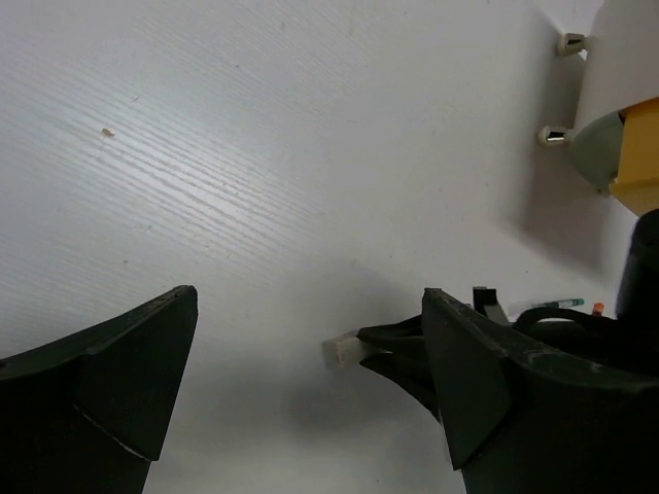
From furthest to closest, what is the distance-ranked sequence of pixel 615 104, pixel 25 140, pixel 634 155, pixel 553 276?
pixel 553 276 → pixel 615 104 → pixel 634 155 → pixel 25 140

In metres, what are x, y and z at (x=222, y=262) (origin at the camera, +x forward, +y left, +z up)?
(0.280, 0.068, -0.008)

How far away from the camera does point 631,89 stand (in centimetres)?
36.8

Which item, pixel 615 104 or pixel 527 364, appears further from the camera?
pixel 615 104

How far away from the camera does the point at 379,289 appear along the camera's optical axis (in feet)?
1.146

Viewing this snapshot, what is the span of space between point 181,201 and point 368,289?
16.6 centimetres

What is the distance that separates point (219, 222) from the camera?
11.02 inches

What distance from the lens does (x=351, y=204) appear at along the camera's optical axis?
33.5 cm

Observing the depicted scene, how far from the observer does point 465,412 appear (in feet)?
0.339

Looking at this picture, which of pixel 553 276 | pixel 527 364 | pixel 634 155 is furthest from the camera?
pixel 553 276

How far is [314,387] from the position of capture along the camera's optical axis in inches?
12.46

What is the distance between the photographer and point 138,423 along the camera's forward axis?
105mm

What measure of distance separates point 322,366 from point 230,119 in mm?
199

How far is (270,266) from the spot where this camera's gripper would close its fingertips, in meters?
0.152

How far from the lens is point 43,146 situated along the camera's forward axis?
22.9cm

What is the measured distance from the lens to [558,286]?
0.488 meters

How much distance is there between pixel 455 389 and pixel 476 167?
0.349 m

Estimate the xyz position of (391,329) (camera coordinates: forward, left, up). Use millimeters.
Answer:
(302, -52, -59)

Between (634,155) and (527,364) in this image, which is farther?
(634,155)

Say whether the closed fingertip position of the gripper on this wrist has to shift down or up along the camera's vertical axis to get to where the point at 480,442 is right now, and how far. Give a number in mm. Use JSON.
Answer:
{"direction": "down", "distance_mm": 28}

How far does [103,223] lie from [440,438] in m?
0.346

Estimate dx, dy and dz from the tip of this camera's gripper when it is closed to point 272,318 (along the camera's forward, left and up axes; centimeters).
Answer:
(14.9, 3.1, -3.3)

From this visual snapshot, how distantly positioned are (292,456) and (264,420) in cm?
4.0

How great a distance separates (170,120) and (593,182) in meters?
0.488

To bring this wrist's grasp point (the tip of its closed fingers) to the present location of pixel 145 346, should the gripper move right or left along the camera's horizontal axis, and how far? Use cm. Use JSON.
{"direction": "left", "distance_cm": 4.2}

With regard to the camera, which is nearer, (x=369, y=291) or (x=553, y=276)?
(x=369, y=291)

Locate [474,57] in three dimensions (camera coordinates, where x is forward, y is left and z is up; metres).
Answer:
(0.413, -0.157, 0.200)
